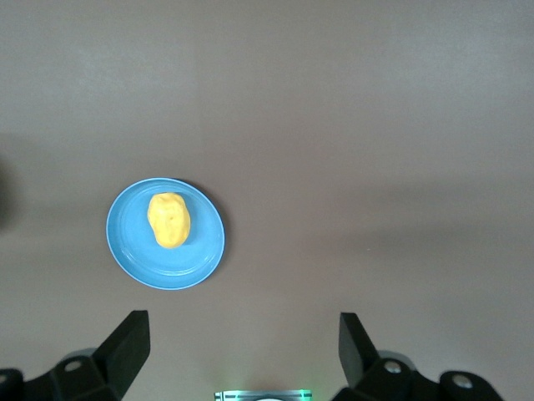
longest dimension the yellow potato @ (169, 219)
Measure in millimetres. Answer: 87
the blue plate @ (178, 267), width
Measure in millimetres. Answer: 198
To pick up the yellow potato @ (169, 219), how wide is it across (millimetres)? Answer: 60
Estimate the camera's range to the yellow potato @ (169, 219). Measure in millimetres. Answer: 497
